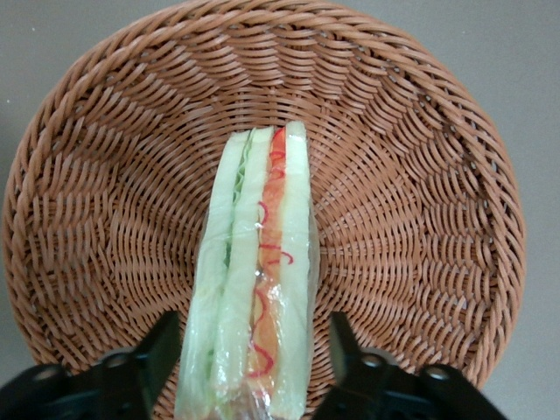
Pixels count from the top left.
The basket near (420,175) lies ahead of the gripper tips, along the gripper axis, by 5.8 centimeters.
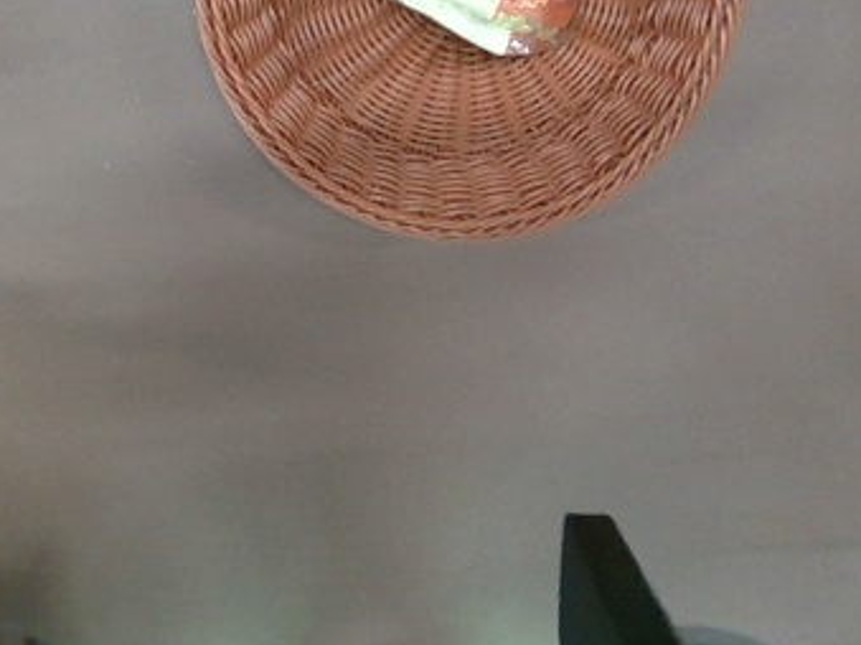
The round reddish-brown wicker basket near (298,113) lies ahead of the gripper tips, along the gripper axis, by 42.5 centimeters.
